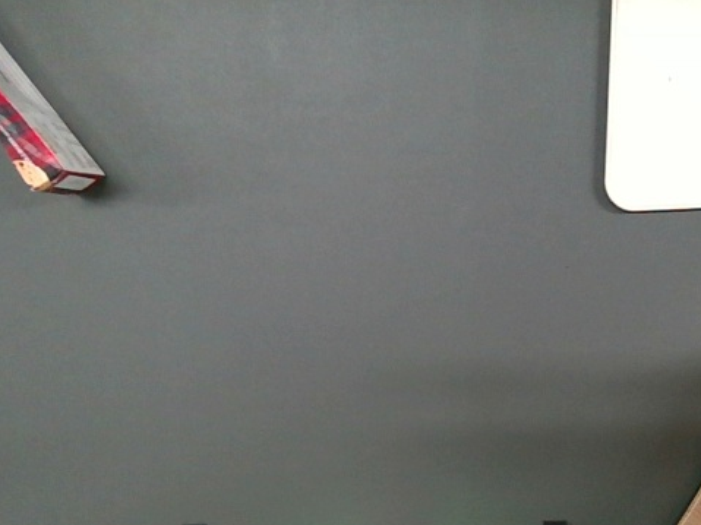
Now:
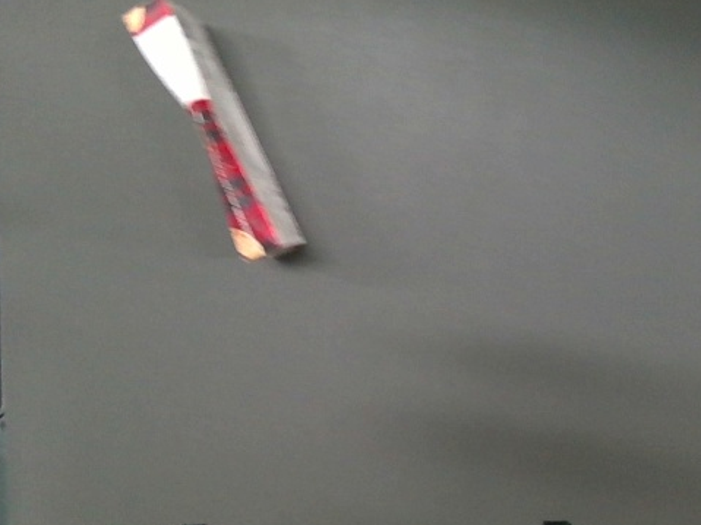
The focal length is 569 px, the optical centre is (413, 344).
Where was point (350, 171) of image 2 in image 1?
[130, 94]
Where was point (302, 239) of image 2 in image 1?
[99, 170]
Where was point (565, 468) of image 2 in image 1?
[404, 344]
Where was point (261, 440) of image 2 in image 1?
[112, 383]
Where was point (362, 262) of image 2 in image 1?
[164, 182]
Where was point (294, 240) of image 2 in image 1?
[90, 171]
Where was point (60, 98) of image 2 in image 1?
out of view
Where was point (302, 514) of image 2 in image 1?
[171, 447]
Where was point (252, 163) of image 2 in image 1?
[23, 96]
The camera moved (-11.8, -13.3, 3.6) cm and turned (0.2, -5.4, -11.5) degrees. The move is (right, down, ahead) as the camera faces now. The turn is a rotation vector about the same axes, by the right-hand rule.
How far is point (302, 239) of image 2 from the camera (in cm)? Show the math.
In image 1: (99, 170)
Lens distortion: small
Without the rotation = (99, 170) rotated by (-0.2, 5.4, 11.5) degrees = (204, 128)
Parallax in y = 128 - 239 = -111 px
Pixels from centre = 128 - 344 = -216 px
Depth = (focal length × move down - pixels from centre × move ahead) / parallax = (569 × (-13.3) - (-216) × 3.6) / (-111) = (-7567.7 - (-777.6)) / (-111) = -6790.1 / (-111) = 61.2 cm
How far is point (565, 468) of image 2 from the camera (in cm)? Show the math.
In image 1: (404, 344)
Lens distortion: small
Without the rotation = (404, 344) rotated by (-0.2, 5.4, 11.5) degrees = (457, 350)
Parallax in y = 350 - 468 = -118 px
Pixels from centre = 350 - 344 = 6 px
Depth = (focal length × move down - pixels from centre × move ahead) / parallax = (569 × (-13.3) - 6 × 3.6) / (-118) = (-7567.7 - 21.6) / (-118) = -7589.3 / (-118) = 64.3 cm
